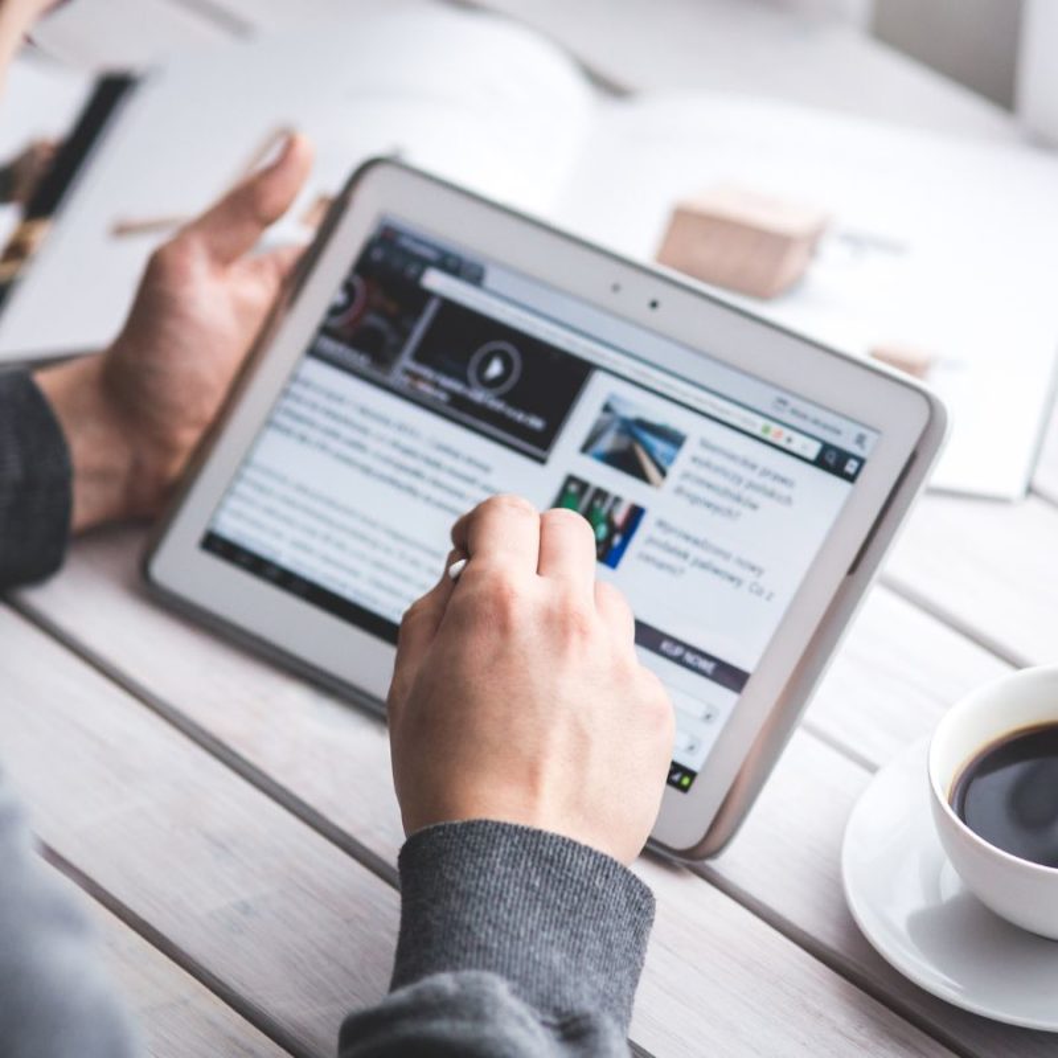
Quick question, how long is the cuff of sleeve at <523, 915>?
(A) 0.550 m (B) 0.079 m (C) 0.151 m (D) 0.288 m
B
is the tablet at <549, 419> thinner than 0.1 m across
(A) No (B) Yes
A
What is the real-world size of the wooden block at <742, 240> at its longest?
(A) 0.068 m (B) 0.041 m (C) 0.024 m
A
